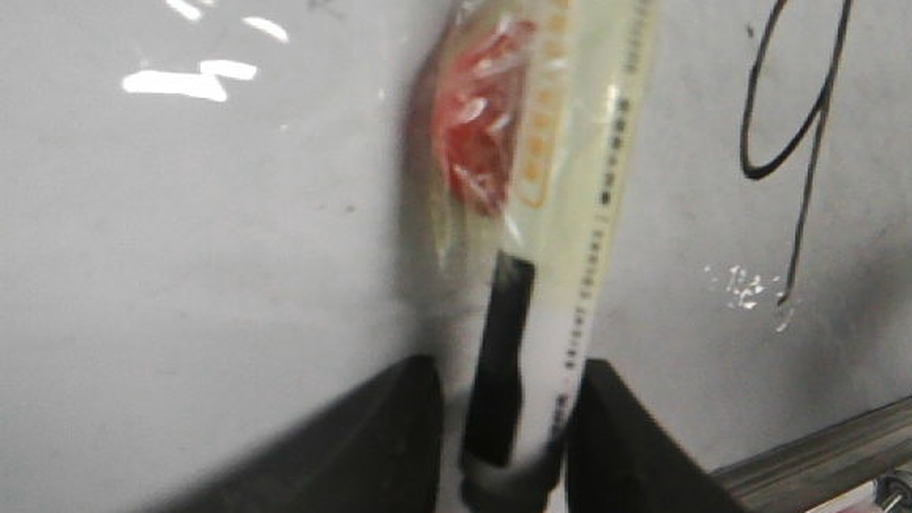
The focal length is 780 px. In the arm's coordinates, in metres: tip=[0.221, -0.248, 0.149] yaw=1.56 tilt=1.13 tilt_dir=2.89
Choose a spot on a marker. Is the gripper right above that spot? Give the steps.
Marker: pixel (597, 11)
Going straight down, the gripper lands at: (502, 414)
Error right in the image ≈ -0.013 m (measured in the arm's xy plane; from this camera angle, the point appears right of the landing spot)
Error up in the image ≈ 0.032 m
Image right, in the arm's axes = (cos(yaw), sin(yaw)) = (cos(1.56), sin(1.56)) = (0.011, 1.000)
Image up, in the arm's axes = (-sin(yaw), cos(yaw)) = (-1.000, 0.011)
Move = error right * image right + error up * image up = -0.013 * (0.011, 1.000) + 0.032 * (-1.000, 0.011) = (-0.032, -0.013) m
New position = tip + move = (0.221, -0.248) + (-0.032, -0.013) = (0.189, -0.261) m
Length of the move = sqrt((-0.032)^2 + (-0.013)^2) = 0.035 m
Lined up (within 0.02 m)? 0.035 >= 0.02, so no
